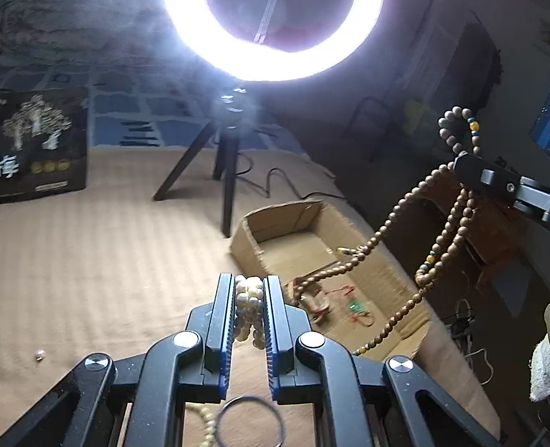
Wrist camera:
1. how far is point (x=109, y=278) from point (x=126, y=210) in real life
Measure in inches.
4.6
2. I'm trying to tell which is farther from the camera, point (x=126, y=210) or point (x=472, y=47).
point (x=472, y=47)
3. Give me the range from the camera to point (x=239, y=187). Measure in inches.
20.1
4. Which is nearer to the camera, would you say: point (x=322, y=248) or point (x=109, y=278)?
point (x=109, y=278)
5. Estimate how far from the lens point (x=359, y=120) is. Measure in inches.
75.3
6. Depth of point (x=473, y=176) from the viewer (inches)?
5.6
7. How far from point (x=322, y=248) is point (x=473, y=176) (inches)?
12.9
